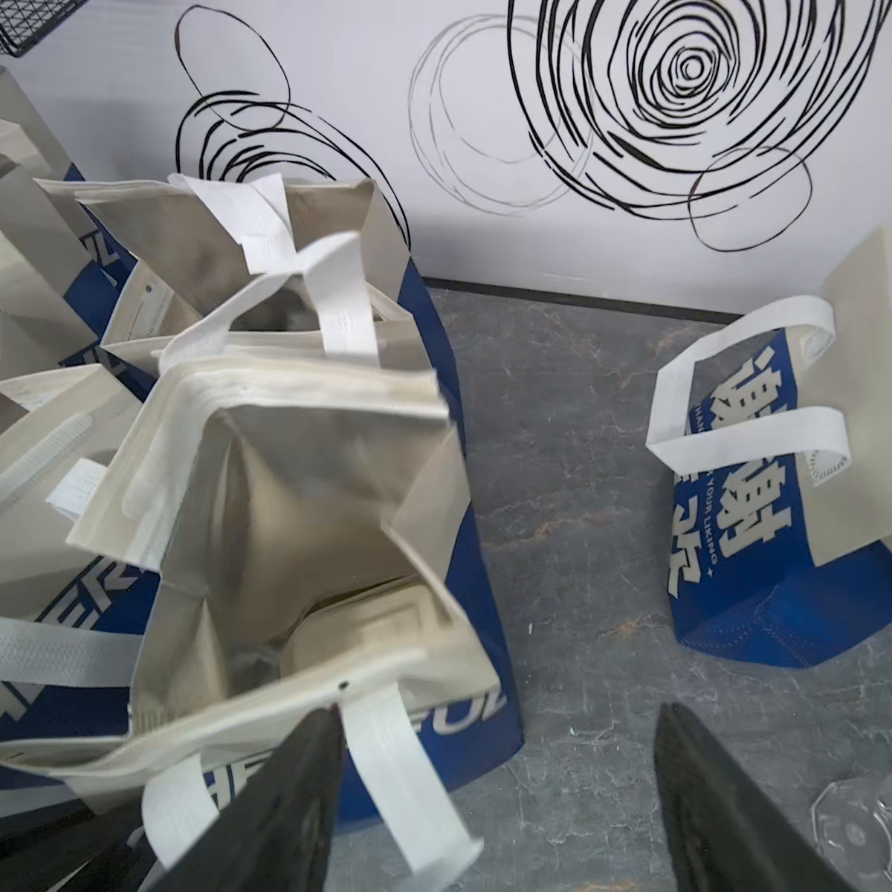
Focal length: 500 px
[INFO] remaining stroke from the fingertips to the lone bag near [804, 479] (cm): 20
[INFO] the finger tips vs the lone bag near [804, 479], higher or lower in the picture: lower
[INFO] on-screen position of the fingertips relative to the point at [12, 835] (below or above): above
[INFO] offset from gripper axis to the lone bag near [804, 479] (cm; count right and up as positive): [18, -6]
